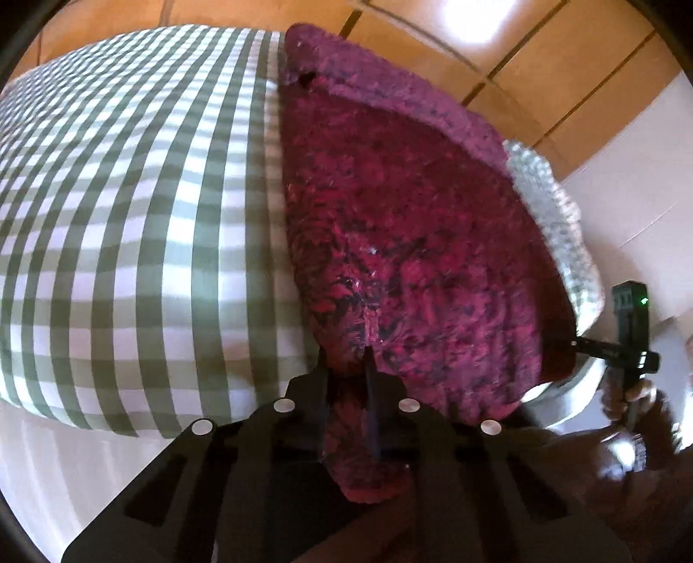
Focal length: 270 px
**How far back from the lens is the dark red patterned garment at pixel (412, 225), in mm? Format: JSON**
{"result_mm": 198}

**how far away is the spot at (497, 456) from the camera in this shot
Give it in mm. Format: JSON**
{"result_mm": 52}

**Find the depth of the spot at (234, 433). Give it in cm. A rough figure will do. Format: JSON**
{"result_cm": 7}

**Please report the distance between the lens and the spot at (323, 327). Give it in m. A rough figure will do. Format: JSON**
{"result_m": 0.12}

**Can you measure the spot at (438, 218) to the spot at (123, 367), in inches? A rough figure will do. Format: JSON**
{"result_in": 10}

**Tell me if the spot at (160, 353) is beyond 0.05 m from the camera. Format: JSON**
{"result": true}

